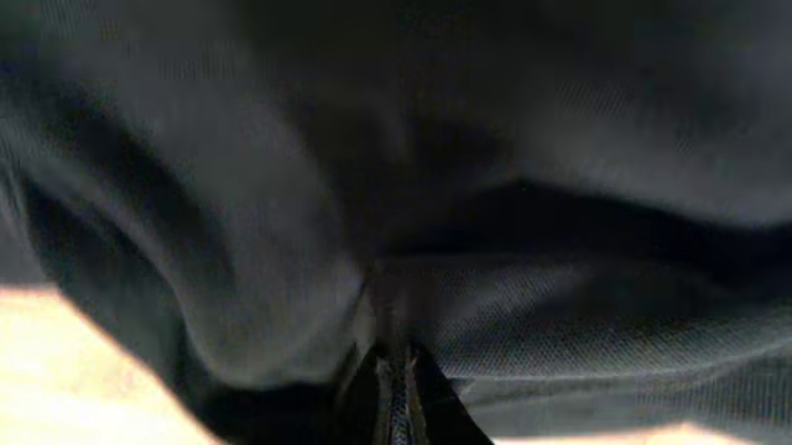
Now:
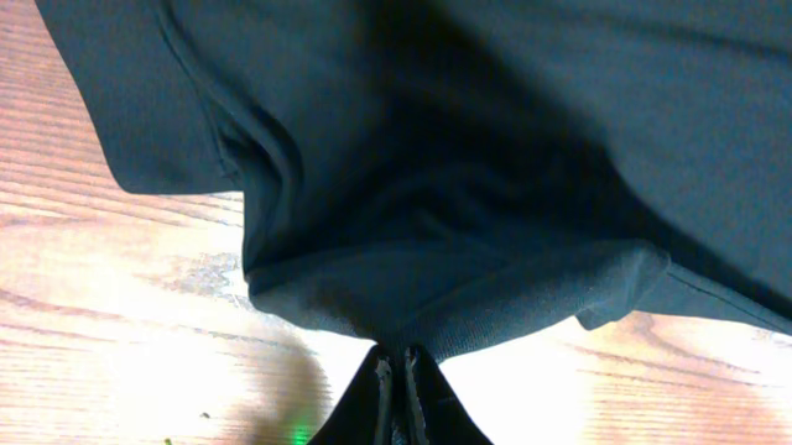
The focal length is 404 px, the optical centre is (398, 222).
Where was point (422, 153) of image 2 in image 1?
[504, 219]
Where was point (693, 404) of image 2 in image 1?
out of view
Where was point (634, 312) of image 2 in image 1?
out of view
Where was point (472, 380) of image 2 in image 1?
out of view
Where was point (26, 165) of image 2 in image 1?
out of view
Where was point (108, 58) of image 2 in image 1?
out of view
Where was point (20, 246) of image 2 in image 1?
out of view
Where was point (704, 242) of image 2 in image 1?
out of view
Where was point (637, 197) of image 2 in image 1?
out of view
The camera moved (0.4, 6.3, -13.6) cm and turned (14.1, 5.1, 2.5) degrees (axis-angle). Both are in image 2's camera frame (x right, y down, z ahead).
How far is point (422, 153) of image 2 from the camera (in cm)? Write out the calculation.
Same point in image 1: (504, 219)
Lens distortion: small
With the camera's turn undone = (504, 219) rotated by (-14.1, -5.1, -2.5) degrees = (470, 315)
Parallax in y = 315 - 153 = 162 px
Pixels from centre = 315 - 222 = 93 px
Depth = (focal length × move down - pixels from centre × move ahead) / parallax = (404 × 6.3 - 93 × (-13.6)) / 162 = (2545.2 - (-1264.8)) / 162 = 3810 / 162 = 23.5 cm
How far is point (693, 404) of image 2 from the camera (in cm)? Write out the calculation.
Same point in image 1: out of view, so can't triangulate
Depth by eye ≈ 31.0 cm
